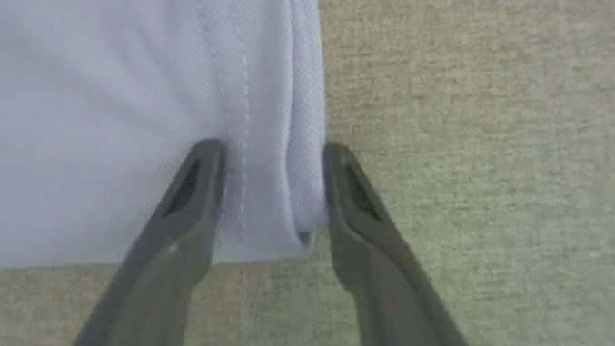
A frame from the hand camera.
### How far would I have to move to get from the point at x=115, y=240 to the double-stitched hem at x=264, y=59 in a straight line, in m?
I get 0.055 metres.

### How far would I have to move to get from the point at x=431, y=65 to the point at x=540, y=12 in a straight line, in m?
I get 0.025 metres.

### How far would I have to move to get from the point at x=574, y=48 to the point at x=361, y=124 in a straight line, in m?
I get 0.047 metres.

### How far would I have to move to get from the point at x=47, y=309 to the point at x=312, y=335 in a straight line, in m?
I get 0.059 metres.

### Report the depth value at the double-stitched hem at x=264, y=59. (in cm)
It's about 9.6 centimetres away.

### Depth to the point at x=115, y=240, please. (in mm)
Its depth is about 104 millimetres.

